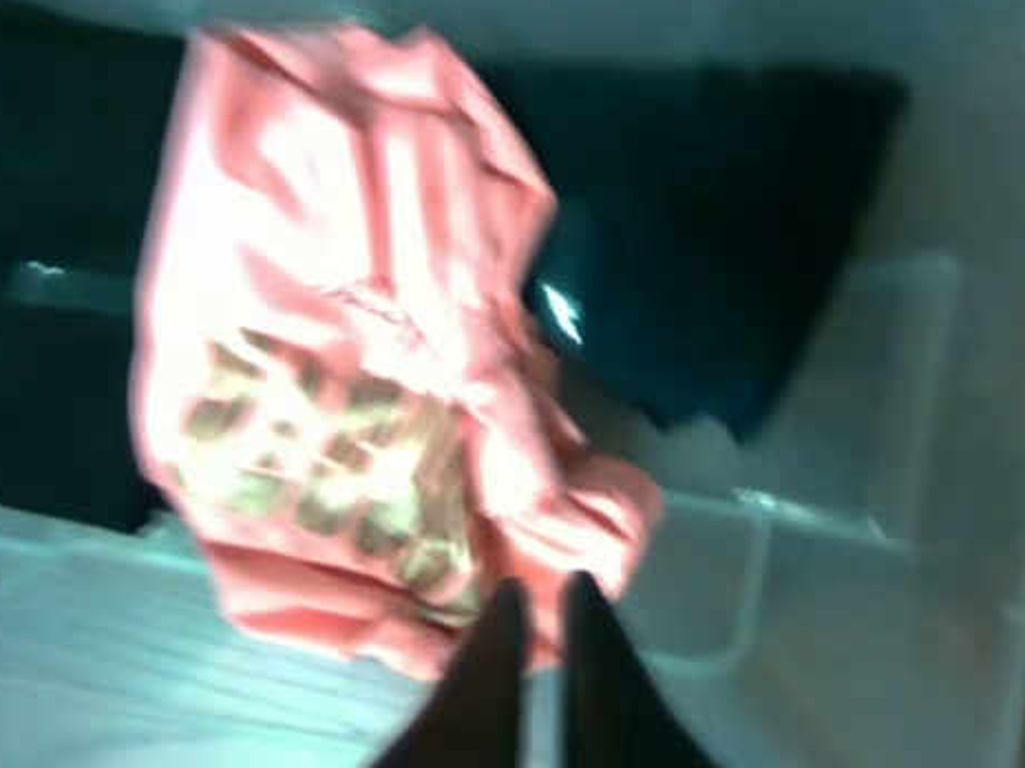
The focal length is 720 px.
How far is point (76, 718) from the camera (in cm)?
28.3
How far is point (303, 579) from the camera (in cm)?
23.8
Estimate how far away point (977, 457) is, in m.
0.318
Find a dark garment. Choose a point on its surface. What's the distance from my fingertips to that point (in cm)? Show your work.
Where the fingertips would meet: pixel (542, 630), depth ~ 9.5 cm
Dark garment: pixel (710, 164), depth ~ 26.4 cm
Forward = object depth - fingertip depth = 26.4 - 9.5 = 16.9 cm
Right of the fingertips ~ 6.2 cm
Down from the fingertips ~ -11.0 cm
Total distance = sqrt(forward**2 + right**2 + down**2) = sqrt(16.9**2 + 6.2**2 + (-11.0)**2) = 21.1 cm
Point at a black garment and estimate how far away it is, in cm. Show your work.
Position in the image: (43, 91)
Opposite edges: (13, 506), (54, 16)
Apparent size = sqrt((54 - 13)**2 + (506 - 16)**2) = 492 px
Real size ~ 16.6 cm
Depth = focal length * real size / apparent size = 720 * 16.6 / 492 = 24.3 cm
